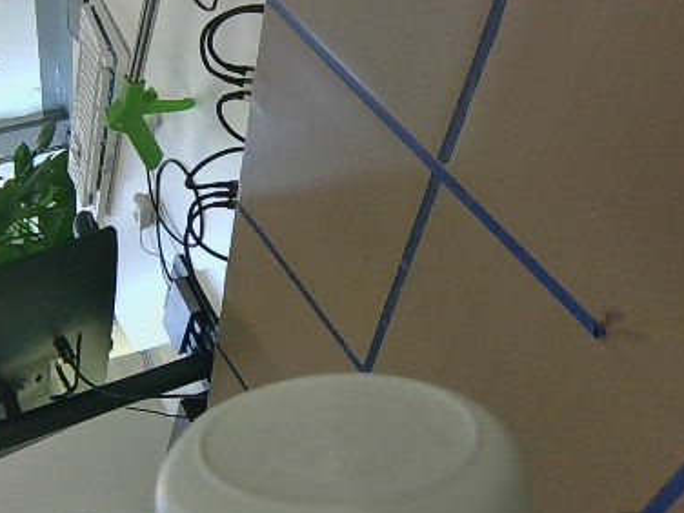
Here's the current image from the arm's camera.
From where the picture was taken, point <79, 140> is about 1443 mm away.
Looking at point <281, 401> and point <73, 290>, the one further back is point <73, 290>.
In the comparison between point <142, 30> and point <219, 284>, the closer to the camera is point <142, 30>.
